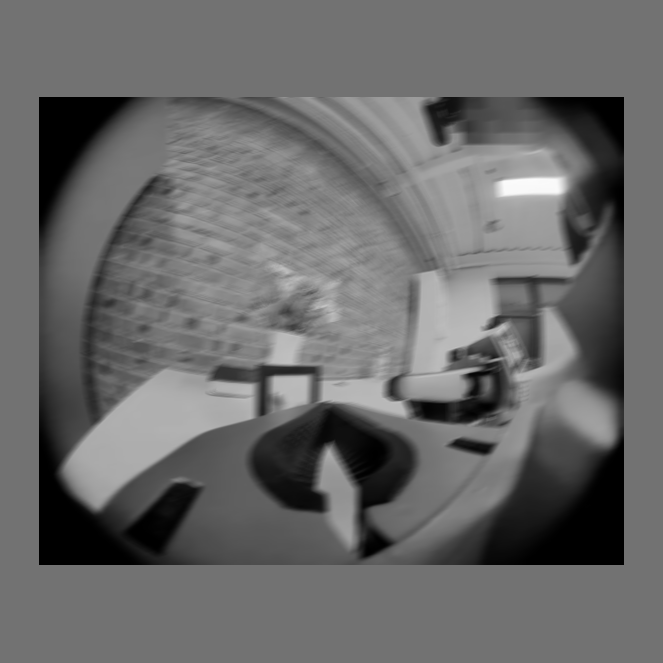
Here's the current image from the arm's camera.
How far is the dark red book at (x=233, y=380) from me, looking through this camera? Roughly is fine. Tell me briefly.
Looks like 32 cm.
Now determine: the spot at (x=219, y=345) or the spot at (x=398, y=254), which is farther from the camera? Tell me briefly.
It's the spot at (x=398, y=254).
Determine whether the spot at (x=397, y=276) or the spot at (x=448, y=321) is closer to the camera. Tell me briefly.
Closer: the spot at (x=397, y=276)
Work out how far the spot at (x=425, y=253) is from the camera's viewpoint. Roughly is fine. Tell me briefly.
Depth: 193 cm.
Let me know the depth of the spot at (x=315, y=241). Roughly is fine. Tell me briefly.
It's roughly 65 cm from the lens.
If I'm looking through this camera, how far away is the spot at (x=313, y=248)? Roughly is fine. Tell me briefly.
Approximately 64 cm.
